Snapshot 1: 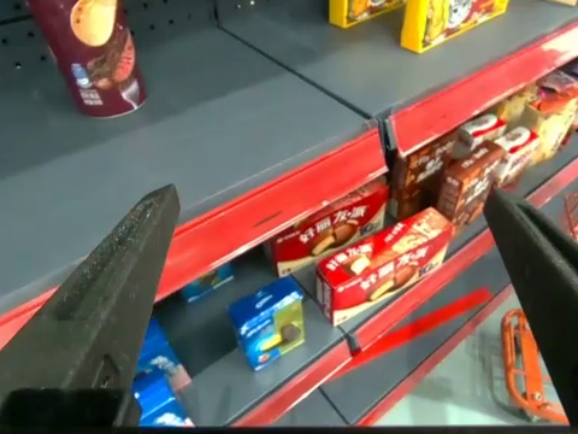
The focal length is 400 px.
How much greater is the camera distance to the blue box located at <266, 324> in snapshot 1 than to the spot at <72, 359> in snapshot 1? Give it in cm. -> 46.0 cm
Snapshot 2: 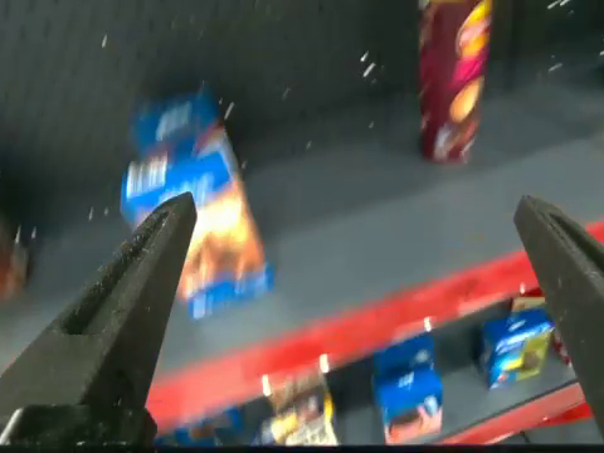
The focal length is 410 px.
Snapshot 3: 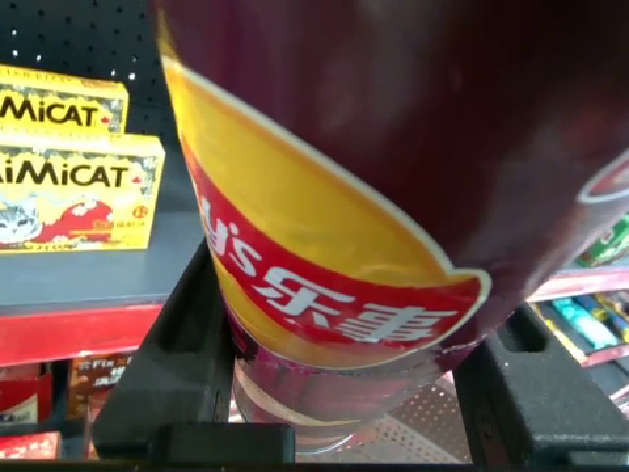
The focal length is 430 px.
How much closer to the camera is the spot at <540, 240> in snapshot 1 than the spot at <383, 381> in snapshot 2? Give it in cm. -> 49.0 cm
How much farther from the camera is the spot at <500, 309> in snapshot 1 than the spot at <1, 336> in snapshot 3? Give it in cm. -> 81.5 cm
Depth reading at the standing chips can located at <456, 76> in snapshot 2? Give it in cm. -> 41.6 cm
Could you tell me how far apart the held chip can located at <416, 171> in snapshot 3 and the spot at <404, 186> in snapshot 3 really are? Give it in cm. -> 0.2 cm
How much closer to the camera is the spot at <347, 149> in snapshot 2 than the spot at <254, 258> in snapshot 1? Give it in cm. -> 16.3 cm
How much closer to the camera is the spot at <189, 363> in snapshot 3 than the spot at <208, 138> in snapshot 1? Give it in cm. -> 24.6 cm
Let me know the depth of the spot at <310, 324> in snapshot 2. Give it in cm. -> 35.6 cm
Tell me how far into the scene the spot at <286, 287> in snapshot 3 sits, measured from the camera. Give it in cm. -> 6.1 cm
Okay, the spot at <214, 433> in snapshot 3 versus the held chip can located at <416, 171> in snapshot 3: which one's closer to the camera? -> the held chip can located at <416, 171> in snapshot 3
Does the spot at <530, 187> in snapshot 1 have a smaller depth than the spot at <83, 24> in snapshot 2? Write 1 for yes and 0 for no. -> 0
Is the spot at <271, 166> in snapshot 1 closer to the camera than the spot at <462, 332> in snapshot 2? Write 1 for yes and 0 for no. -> 1
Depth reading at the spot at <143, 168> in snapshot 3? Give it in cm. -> 34.8 cm
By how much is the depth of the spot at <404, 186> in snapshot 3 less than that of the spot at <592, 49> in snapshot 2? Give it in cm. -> 56.1 cm
